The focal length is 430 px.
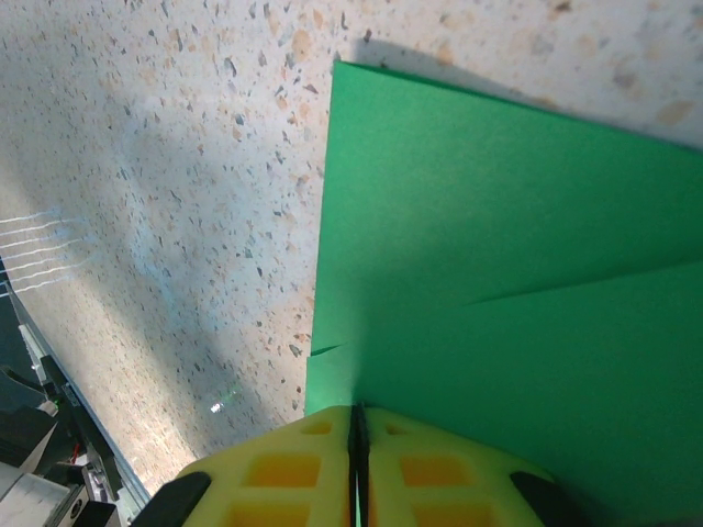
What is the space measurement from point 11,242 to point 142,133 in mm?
430

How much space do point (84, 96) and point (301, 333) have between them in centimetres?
13.0

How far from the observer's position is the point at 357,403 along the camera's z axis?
90 millimetres

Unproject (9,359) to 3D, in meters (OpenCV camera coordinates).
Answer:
(-0.543, 0.145, 0.672)

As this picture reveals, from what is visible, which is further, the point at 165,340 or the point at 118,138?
the point at 165,340

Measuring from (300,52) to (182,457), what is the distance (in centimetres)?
20.8

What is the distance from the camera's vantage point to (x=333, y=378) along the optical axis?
95mm

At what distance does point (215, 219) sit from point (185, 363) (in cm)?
8.0

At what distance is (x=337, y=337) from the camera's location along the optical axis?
8.9 cm

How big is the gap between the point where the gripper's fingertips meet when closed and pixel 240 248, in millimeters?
52

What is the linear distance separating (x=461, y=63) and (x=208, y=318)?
0.364 ft

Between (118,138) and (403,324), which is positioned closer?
(403,324)

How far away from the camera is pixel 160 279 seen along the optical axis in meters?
0.16

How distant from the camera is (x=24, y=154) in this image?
26.2cm

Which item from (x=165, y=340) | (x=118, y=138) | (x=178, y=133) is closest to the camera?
(x=178, y=133)

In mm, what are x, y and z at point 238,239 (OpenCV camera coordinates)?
(-29, -7, 109)

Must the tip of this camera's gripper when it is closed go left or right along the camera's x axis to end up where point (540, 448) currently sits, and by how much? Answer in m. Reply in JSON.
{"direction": "right", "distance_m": 0.026}

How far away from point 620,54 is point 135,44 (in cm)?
12.0

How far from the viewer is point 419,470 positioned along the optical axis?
0.07 metres

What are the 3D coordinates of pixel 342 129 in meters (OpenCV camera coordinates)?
(-0.002, -0.023, 0.070)

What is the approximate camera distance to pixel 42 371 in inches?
20.07

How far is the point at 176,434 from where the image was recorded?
210 millimetres

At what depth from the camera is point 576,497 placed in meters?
0.06

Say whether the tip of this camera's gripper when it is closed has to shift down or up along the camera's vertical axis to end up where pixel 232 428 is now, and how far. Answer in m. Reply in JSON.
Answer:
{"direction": "down", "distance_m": 0.023}

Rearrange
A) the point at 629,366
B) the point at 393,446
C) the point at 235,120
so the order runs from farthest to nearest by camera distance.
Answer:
the point at 235,120 → the point at 393,446 → the point at 629,366

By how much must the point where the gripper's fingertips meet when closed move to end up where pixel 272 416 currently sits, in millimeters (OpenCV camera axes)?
(-25, 9, 34)

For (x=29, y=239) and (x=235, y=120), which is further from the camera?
(x=29, y=239)
